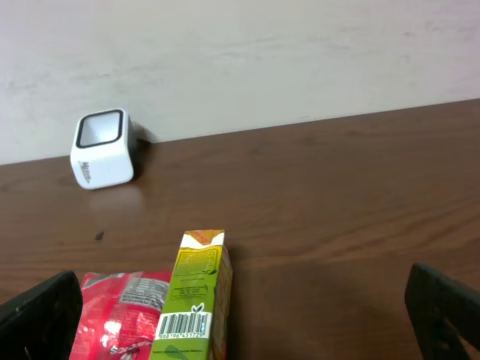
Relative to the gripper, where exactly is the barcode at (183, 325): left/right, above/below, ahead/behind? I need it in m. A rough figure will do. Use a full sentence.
My fingers reach the barcode at (183, 325) once I move 0.04 metres to the left, 0.11 metres down and 0.08 metres forward.
